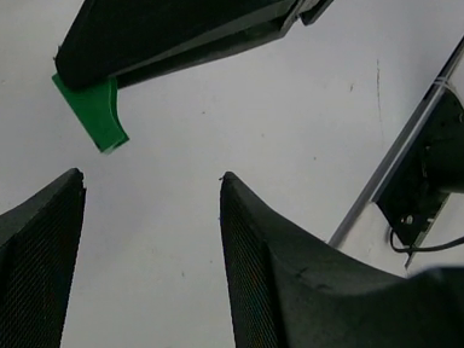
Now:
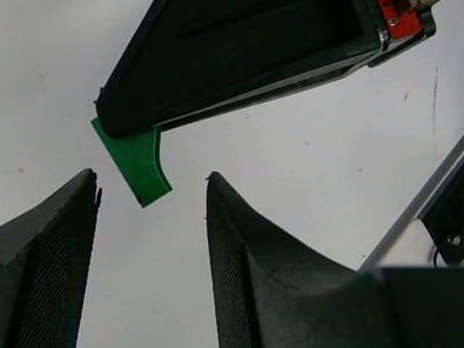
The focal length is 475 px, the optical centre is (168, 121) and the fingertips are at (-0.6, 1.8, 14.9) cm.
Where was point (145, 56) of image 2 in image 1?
[99, 14]
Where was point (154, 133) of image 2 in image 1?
[109, 83]
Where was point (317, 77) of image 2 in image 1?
[253, 31]
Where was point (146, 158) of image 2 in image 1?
[104, 108]
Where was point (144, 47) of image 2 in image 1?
[97, 6]
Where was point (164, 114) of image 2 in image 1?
[118, 64]
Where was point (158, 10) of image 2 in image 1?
out of view
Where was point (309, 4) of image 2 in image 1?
out of view
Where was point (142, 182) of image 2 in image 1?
[101, 131]
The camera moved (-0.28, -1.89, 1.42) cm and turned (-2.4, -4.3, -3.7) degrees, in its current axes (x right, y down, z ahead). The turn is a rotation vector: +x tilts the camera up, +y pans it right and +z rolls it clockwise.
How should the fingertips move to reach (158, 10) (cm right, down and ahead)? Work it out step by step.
In image 1: out of view, so can't triangulate
Estimated depth ~ 14.0 cm
Right of the camera = (x - centre x) * depth / focal length = (158 - 168) * 14.0 / 475 = -0.3 cm
Down from the camera = (y - centre y) * depth / focal length = (10 - 121) * 14.0 / 475 = -3.3 cm
Offset = (right, down, depth) - fingertips = (-0.3, -3.3, 14.0) - (-0.6, 1.8, 14.9) = (0.3, -5.1, -0.9) cm
Between the fingers? no
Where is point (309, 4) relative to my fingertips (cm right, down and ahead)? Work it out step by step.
In image 1: out of view, so can't triangulate
Estimated depth ~ 13.0 cm
Right of the camera = (x - centre x) * depth / focal length = (309 - 168) * 13.0 / 475 = 3.9 cm
Down from the camera = (y - centre y) * depth / focal length = (4 - 121) * 13.0 / 475 = -3.2 cm
Offset = (right, down, depth) - fingertips = (3.9, -3.2, 13.0) - (-0.6, 1.8, 14.9) = (4.5, -5.0, -1.9) cm
Between the fingers? no
